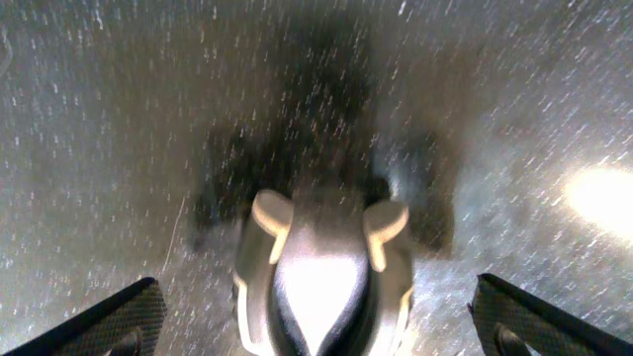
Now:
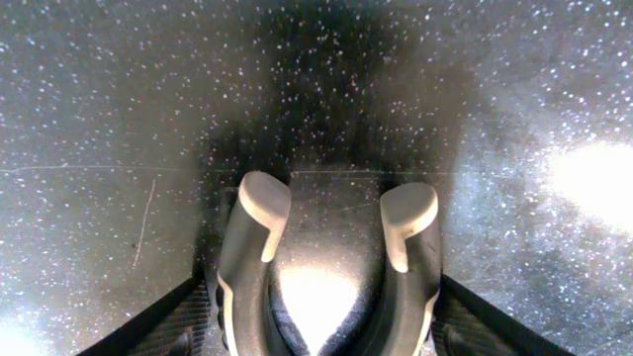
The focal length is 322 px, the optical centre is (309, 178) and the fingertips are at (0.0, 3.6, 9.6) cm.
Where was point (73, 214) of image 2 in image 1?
[117, 227]
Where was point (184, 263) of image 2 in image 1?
[205, 266]
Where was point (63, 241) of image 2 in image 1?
[107, 250]
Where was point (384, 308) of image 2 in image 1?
[370, 303]
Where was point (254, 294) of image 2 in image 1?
[263, 290]
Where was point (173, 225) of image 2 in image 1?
[197, 236]
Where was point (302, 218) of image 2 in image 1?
[302, 227]
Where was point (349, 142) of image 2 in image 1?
[339, 168]
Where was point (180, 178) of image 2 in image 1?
[204, 198]
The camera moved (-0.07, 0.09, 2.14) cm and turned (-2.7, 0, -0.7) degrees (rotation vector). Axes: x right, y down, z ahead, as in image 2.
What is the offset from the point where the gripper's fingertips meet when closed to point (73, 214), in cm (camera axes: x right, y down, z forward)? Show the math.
In image 1: (117, 227)
Lens distortion: small
Without the rotation = (117, 227) rotated by (2.7, 0, 0.7) degrees = (118, 209)
Shift in x = 118 - 73 = 45 px
Pixels from centre = 118 - 309 = -191 px
Depth = (focal length * move right - pixels from centre * move ahead) / shift = (322 * (-0.07) - (-191) * 2.14) / 45 = (-22.54 - (-408.74)) / 45 = 386.2 / 45 = 8.6 cm
Right of the camera = (x - centre x) * depth / focal length = (73 - 309) * 8.6 / 322 = -6.3 cm
Down from the camera = (y - centre y) * depth / focal length = (214 - 178) * 8.6 / 322 = 1.0 cm
Offset = (right, down, depth) - fingertips = (-6.3, 1.0, 8.6) - (0.0, 3.6, 9.6) = (-6.3, -2.6, -1.0) cm
Between the fingers? no
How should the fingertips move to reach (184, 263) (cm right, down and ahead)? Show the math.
In image 1: (205, 266)
Lens distortion: small
Without the rotation = (205, 266) rotated by (2.7, 0, 0.7) degrees = (205, 249)
Shift in x = 205 - 184 = 21 px
Pixels from centre = 205 - 309 = -104 px
Depth = (focal length * move right - pixels from centre * move ahead) / shift = (322 * (-0.07) - (-104) * 2.14) / 21 = (-22.54 - (-222.56)) / 21 = 200.02 / 21 = 9.5 cm
Right of the camera = (x - centre x) * depth / focal length = (184 - 309) * 9.5 / 322 = -3.7 cm
Down from the camera = (y - centre y) * depth / focal length = (263 - 178) * 9.5 / 322 = 2.5 cm
Offset = (right, down, depth) - fingertips = (-3.7, 2.5, 9.5) - (0.0, 3.6, 9.6) = (-3.7, -1.1, -0.1) cm
Between the fingers? maybe
